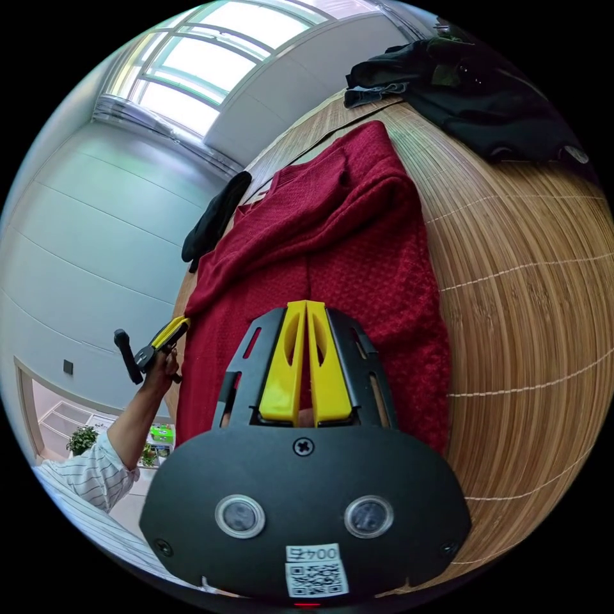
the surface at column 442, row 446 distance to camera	7.4 centimeters
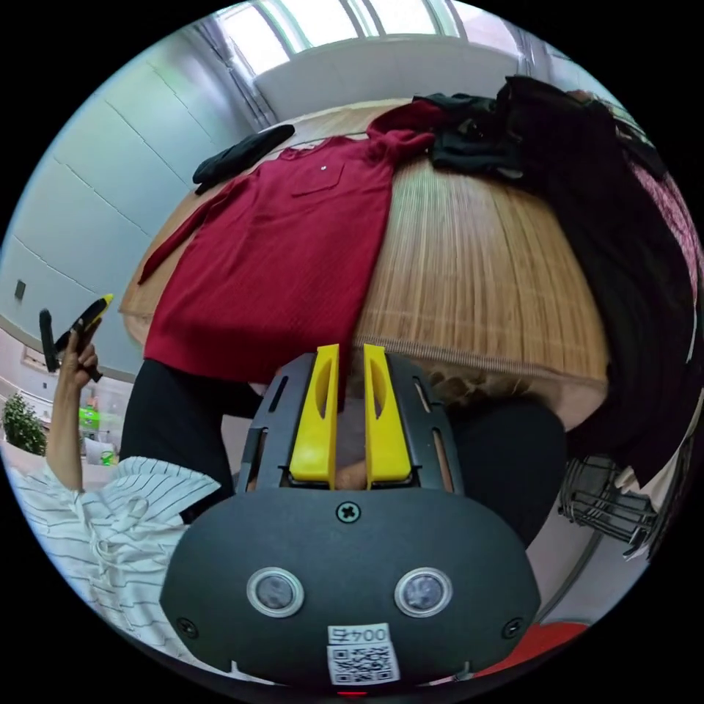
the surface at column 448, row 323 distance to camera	24.5 centimeters
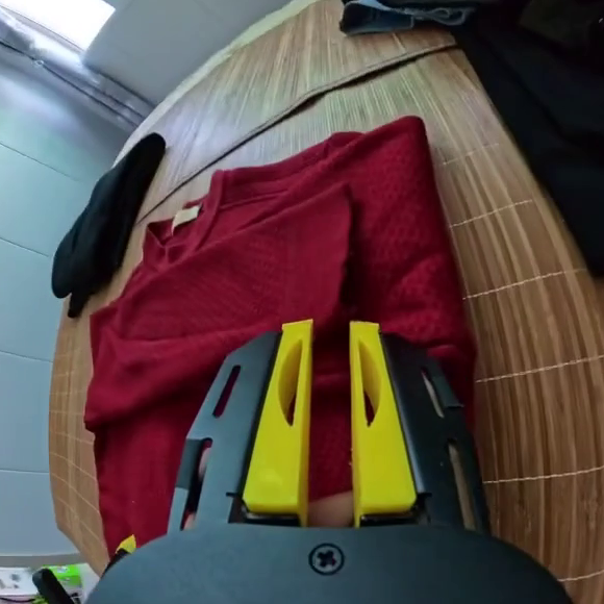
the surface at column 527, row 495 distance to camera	12.0 centimeters
